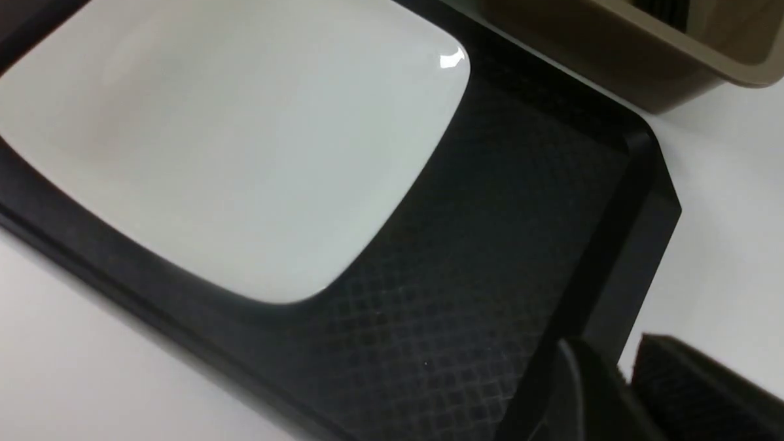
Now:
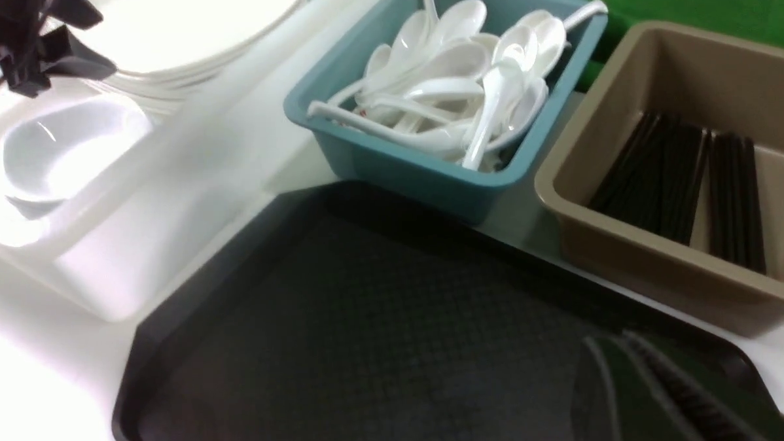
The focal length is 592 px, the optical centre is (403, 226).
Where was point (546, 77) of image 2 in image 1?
out of view
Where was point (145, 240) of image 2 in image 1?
out of view
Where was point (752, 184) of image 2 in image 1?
out of view
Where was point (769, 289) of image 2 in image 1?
[696, 52]
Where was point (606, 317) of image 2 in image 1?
[518, 81]
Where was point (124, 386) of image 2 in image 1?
out of view
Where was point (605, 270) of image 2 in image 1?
[525, 30]
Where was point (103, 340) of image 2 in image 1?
out of view
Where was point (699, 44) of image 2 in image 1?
out of view
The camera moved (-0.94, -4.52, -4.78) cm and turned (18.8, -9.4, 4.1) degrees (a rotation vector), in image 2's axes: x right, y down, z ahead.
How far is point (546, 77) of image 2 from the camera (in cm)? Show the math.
Same point in image 1: out of view, so can't triangulate
Depth ≈ 61.4 cm
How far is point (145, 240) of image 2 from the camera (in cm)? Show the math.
Same point in image 1: out of view, so can't triangulate
Depth ≈ 46.7 cm
